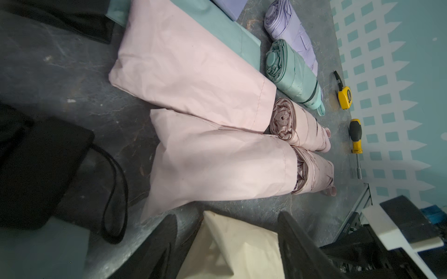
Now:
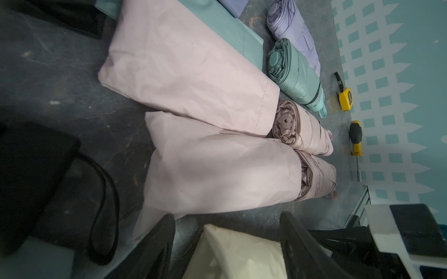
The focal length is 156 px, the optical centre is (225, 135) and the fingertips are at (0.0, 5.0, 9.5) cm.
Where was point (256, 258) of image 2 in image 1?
[252, 242]
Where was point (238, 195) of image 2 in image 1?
[235, 185]
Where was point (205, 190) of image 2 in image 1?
[204, 179]
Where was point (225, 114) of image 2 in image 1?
[223, 111]
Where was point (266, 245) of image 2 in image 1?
[262, 232]
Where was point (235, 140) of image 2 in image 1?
[233, 135]
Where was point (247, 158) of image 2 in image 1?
[244, 152]
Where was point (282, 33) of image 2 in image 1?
[279, 34]
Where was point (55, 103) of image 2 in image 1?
[72, 101]
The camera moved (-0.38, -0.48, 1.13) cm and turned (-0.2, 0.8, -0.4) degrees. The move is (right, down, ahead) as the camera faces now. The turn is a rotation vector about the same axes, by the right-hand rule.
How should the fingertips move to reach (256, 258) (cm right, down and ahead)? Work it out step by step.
In image 1: (252, 242)
Lens distortion: small
With the camera's turn undone = (252, 242) rotated by (0.2, -0.8, 0.4) degrees = (249, 241)
Shift in y = 241 − 258 = -17 px
Pixels from centre = 241 − 135 = 106 px
Depth = (focal length × move down − pixels from centre × move ahead) / shift = (156 × (-0.48) − 106 × 1.13) / (-17) = (-74.88 − 119.78) / (-17) = -194.66 / (-17) = 11.5 cm
Right of the camera ≈ 2.2 cm
Down from the camera ≈ 8.5 cm
Offset = (right, down, depth) − fingertips = (2.2, 8.5, 11.5) − (0.0, 5.0, 9.5) = (2.2, 3.5, 2.0) cm
If I closed now, would that point be between the fingertips? no
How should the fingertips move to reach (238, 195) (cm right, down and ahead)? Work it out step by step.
In image 1: (235, 185)
Lens distortion: small
With the camera's turn undone = (235, 185) rotated by (0.2, -0.8, 0.4) degrees = (232, 184)
Shift in y = 184 − 195 = -11 px
Pixels from centre = 184 − 135 = 49 px
Depth = (focal length × move down − pixels from centre × move ahead) / shift = (156 × (-0.48) − 49 × 1.13) / (-11) = (-74.88 − 55.37) / (-11) = -130.25 / (-11) = 11.8 cm
Right of the camera ≈ 1.0 cm
Down from the camera ≈ 4.2 cm
Offset = (right, down, depth) − fingertips = (1.0, 4.2, 11.8) − (0.0, 5.0, 9.5) = (1.0, -0.8, 2.3) cm
If I closed now, would that point be between the fingertips? no
